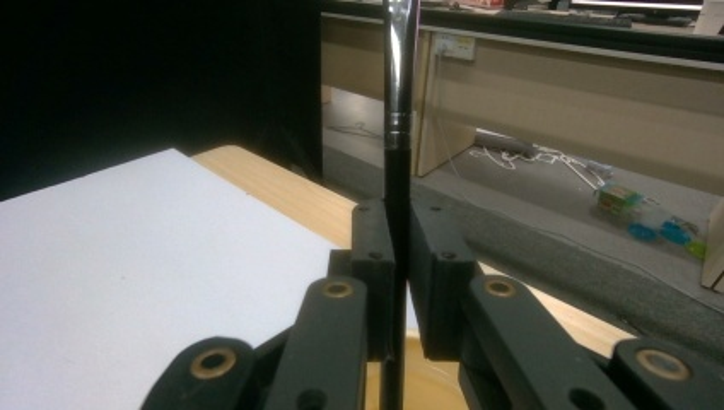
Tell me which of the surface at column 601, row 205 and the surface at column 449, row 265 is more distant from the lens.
The surface at column 601, row 205
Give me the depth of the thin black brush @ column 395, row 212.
88 millimeters
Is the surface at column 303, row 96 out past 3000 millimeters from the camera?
No
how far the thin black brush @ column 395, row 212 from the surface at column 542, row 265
1639 millimeters
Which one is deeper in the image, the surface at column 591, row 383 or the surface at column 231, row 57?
The surface at column 231, row 57
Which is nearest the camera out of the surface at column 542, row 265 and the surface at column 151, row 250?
The surface at column 151, row 250
